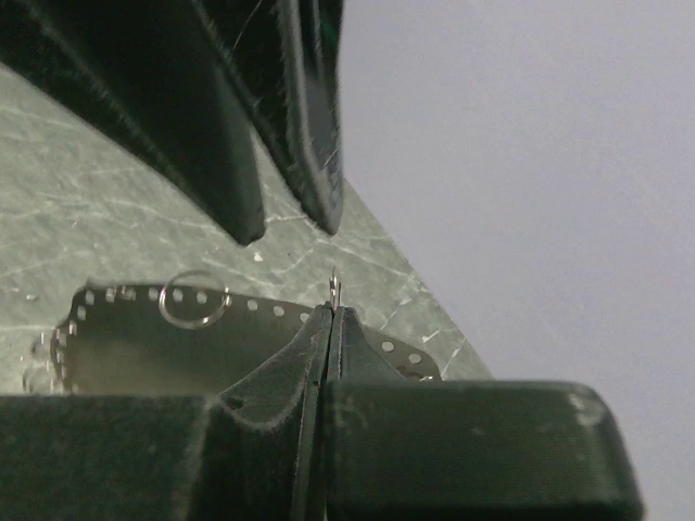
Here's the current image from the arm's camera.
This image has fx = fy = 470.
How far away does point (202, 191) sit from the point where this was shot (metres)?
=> 0.116 metres
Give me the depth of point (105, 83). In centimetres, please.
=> 9.5 centimetres
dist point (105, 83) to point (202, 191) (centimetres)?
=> 3.1 centimetres
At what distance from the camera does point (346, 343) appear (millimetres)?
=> 106 millimetres
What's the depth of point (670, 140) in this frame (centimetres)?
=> 52.3 centimetres
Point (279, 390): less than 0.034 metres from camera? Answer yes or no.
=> no
